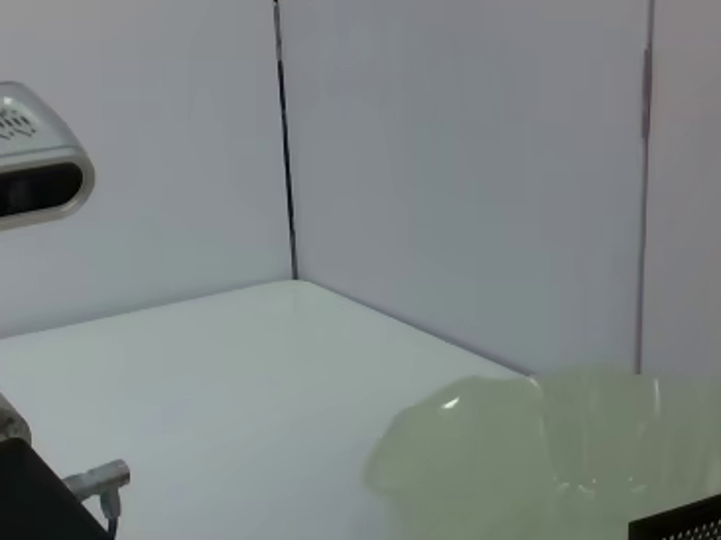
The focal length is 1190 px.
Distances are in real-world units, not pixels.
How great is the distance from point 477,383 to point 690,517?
25.4 centimetres

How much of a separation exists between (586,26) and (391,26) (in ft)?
0.634

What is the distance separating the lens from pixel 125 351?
87.2 centimetres

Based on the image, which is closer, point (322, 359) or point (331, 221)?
point (322, 359)

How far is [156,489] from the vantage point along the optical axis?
2.123 feet

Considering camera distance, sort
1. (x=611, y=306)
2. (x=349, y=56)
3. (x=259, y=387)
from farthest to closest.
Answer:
(x=349, y=56) → (x=259, y=387) → (x=611, y=306)

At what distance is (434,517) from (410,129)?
0.360 metres

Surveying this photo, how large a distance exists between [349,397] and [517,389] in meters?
0.169

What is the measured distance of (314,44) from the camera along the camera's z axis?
936mm

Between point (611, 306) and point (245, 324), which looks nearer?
point (611, 306)

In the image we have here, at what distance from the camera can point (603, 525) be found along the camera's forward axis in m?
0.579

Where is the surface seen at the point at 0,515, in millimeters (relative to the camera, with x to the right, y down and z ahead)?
(-101, 69, 328)

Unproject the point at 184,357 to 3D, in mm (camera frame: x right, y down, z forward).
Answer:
(-127, 63, 853)

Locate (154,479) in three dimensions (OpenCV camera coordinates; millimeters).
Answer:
(-115, 118, 658)

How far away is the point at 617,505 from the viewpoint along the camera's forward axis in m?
0.593

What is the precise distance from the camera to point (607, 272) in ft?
2.318

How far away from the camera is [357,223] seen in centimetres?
93.8

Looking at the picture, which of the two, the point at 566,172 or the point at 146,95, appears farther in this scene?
the point at 146,95

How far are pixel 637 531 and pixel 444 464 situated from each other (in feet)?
0.768

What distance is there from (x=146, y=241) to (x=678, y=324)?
1.518 ft

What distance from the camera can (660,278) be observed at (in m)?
0.671

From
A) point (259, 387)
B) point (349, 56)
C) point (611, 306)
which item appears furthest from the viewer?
point (349, 56)

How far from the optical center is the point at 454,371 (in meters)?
0.801
